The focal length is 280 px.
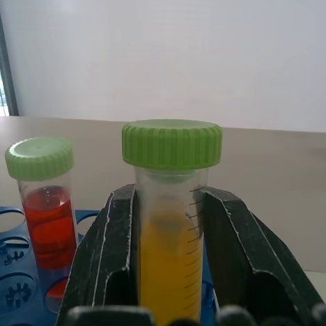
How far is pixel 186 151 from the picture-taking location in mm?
79

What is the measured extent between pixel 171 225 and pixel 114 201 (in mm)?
21

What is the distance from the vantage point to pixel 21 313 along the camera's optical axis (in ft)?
0.436

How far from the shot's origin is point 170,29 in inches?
30.97

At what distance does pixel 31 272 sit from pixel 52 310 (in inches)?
1.16

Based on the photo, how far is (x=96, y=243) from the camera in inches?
2.51

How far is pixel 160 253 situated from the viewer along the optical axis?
0.308 feet

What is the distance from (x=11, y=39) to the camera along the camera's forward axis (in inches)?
32.82

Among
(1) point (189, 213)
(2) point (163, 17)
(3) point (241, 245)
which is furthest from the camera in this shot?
(2) point (163, 17)

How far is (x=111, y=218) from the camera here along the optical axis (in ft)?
0.240

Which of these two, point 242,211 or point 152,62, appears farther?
point 152,62

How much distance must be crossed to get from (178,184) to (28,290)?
11.7 cm

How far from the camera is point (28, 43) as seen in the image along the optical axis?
2.733ft

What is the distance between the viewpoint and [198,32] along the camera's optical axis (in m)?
0.784

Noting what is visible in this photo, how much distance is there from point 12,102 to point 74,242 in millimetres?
877

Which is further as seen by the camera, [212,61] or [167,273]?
[212,61]

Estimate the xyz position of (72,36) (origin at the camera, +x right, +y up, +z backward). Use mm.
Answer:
(-272, 383, -813)

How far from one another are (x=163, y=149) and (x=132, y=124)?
1.5cm

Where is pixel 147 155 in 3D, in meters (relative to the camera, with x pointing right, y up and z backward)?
(-0.005, 0.002, -0.081)

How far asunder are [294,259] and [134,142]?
51 millimetres

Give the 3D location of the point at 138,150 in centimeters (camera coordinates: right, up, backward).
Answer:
(-0.7, 0.4, -8.2)

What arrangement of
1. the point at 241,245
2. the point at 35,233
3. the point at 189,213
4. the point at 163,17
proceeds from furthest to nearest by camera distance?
the point at 163,17 > the point at 35,233 > the point at 189,213 > the point at 241,245
